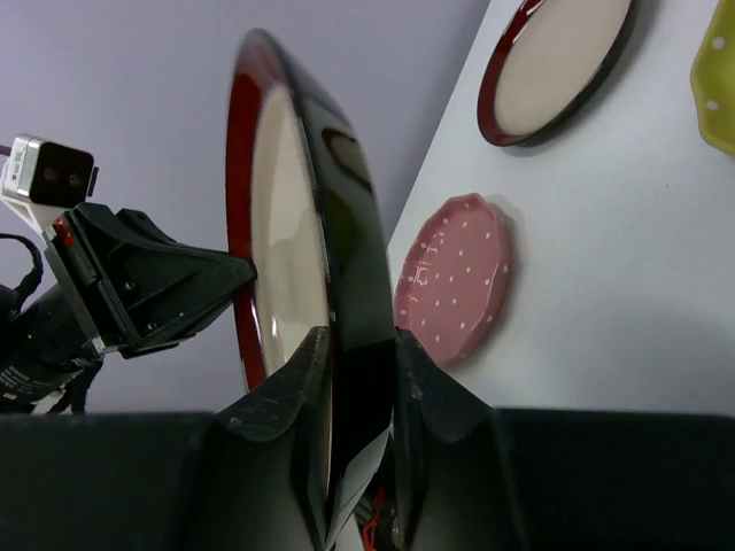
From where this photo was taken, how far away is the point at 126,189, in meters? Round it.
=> 0.63 m
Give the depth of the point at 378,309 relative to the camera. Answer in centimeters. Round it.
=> 12 cm
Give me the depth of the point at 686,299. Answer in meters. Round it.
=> 0.26 m
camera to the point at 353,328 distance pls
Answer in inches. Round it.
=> 5 in
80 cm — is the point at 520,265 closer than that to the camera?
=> yep
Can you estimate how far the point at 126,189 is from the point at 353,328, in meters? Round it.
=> 0.62 m
